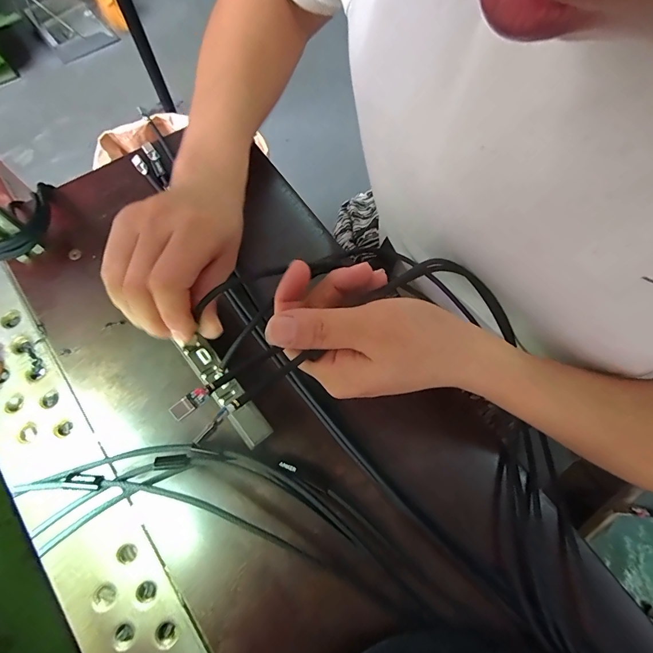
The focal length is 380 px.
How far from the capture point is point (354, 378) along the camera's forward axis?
0.194 m

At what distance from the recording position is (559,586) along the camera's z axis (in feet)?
0.807

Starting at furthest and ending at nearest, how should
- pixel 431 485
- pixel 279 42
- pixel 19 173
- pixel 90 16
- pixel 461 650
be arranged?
pixel 90 16, pixel 19 173, pixel 279 42, pixel 431 485, pixel 461 650

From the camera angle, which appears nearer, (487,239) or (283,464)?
(487,239)

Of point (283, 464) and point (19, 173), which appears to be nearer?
point (283, 464)

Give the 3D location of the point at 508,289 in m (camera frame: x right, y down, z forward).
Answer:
(0.118, -0.024, 0.246)

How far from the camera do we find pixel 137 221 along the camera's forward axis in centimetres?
21.5

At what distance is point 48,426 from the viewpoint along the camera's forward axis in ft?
0.880

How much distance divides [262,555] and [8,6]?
230.3cm

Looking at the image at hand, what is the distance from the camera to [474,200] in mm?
213

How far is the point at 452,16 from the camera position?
0.595ft

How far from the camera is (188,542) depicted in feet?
0.813

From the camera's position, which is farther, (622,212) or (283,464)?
(283,464)

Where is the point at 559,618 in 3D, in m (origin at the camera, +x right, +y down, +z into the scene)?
(0.145, 0.182, 0.237)

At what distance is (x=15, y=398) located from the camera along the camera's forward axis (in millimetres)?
273

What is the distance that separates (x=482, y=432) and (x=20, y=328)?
1.161 ft

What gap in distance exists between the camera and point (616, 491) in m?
0.303

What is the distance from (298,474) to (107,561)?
0.428ft

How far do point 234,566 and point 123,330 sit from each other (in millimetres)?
184

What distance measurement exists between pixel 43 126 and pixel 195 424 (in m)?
1.717

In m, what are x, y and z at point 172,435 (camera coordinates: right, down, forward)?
(-0.107, 0.076, 0.265)

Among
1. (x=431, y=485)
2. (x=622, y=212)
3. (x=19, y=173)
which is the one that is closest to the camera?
(x=622, y=212)

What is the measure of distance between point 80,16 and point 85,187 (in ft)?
6.628
